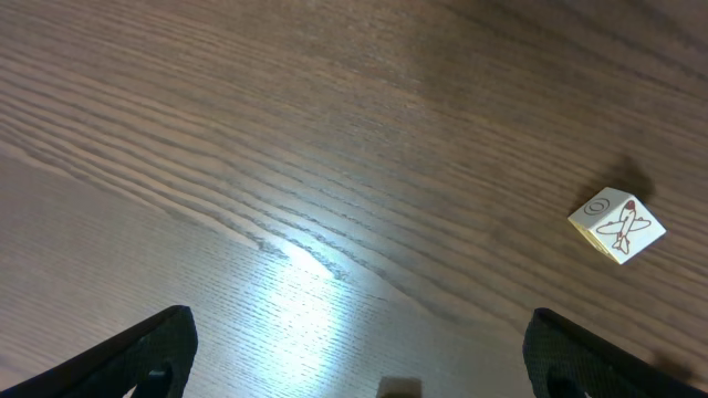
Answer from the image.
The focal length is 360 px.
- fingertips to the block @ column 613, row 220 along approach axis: 11 cm.
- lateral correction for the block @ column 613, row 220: Right.
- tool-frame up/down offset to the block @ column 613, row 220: Down by 3 cm.
